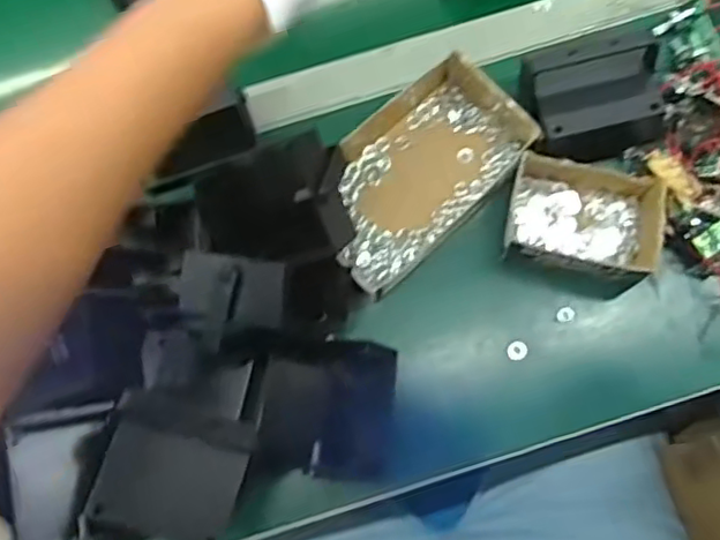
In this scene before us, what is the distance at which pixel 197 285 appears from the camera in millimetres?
441

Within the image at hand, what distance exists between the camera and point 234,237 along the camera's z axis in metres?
0.486

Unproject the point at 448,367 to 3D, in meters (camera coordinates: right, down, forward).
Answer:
(0.066, 0.073, 0.511)

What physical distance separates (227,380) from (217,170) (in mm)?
144

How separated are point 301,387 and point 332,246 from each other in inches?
4.55

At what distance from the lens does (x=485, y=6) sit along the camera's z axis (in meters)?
0.643

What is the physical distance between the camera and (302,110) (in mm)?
567

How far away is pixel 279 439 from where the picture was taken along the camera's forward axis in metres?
0.500

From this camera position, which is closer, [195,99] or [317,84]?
[195,99]

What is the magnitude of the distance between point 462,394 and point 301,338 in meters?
0.127

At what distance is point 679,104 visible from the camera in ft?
1.711

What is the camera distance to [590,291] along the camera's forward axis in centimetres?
51.5

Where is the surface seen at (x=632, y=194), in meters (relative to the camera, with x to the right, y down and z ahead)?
(0.205, -0.057, 0.515)

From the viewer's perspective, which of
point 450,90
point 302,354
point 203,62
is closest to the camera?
point 203,62

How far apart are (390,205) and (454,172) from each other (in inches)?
2.23

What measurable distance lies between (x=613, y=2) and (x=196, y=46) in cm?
40.3

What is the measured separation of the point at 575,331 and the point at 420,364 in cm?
11.7

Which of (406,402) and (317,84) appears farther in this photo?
(317,84)

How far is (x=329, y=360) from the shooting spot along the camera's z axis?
50.3cm

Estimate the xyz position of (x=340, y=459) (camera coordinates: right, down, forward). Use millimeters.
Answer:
(-14, 142, 515)

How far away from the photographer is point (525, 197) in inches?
20.85

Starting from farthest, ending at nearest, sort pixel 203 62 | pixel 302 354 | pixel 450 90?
pixel 450 90
pixel 302 354
pixel 203 62

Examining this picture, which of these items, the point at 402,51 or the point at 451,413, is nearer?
the point at 451,413
